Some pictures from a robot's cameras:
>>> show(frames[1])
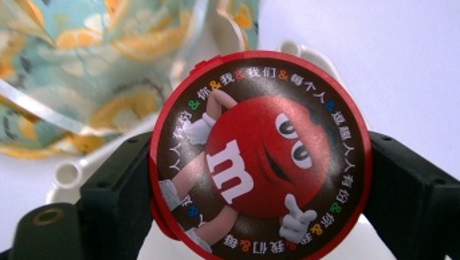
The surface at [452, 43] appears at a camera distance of 26.8 cm.
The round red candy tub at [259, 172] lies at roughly 8.3 cm from the camera.
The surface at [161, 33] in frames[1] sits 16.3 cm from the camera.
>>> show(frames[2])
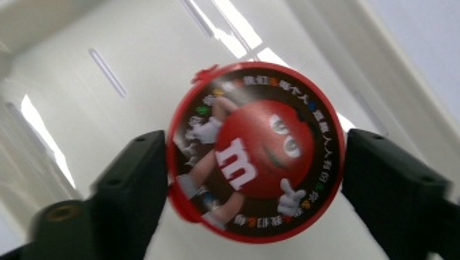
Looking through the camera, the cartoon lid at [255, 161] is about 9.2 cm away.
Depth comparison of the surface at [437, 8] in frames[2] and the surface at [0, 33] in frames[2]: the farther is the surface at [437, 8] in frames[2].
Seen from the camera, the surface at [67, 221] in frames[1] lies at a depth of 6.1 cm.
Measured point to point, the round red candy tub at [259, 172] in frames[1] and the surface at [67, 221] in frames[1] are 4.8 cm apart.
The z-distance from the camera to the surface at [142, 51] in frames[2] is 17.8 cm.
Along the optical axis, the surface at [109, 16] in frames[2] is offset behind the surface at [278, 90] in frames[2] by 8.5 cm.
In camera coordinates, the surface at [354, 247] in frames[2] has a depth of 18.0 cm.
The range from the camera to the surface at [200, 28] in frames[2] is 18.2 cm.
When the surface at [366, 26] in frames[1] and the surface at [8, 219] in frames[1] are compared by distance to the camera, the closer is the surface at [8, 219] in frames[1].
